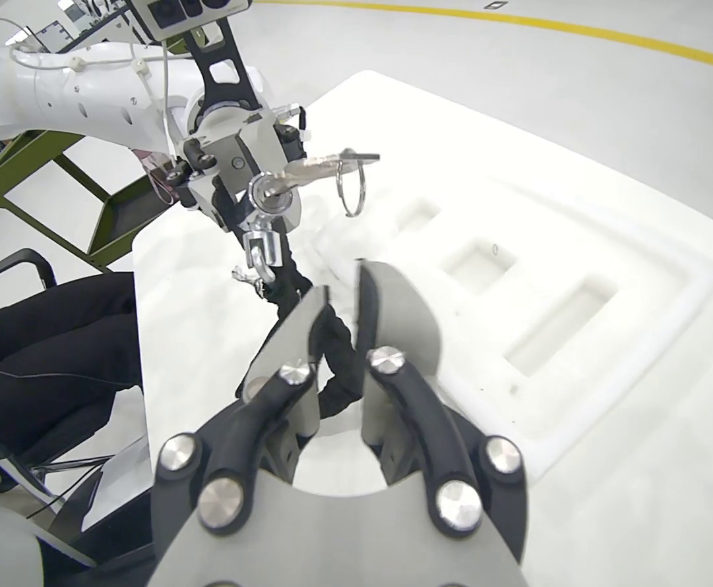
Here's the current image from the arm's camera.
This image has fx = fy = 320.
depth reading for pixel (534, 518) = 0.212 m
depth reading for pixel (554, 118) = 1.221 m
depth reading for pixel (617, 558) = 0.185 m
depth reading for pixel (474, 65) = 1.590 m
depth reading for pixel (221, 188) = 0.196 m
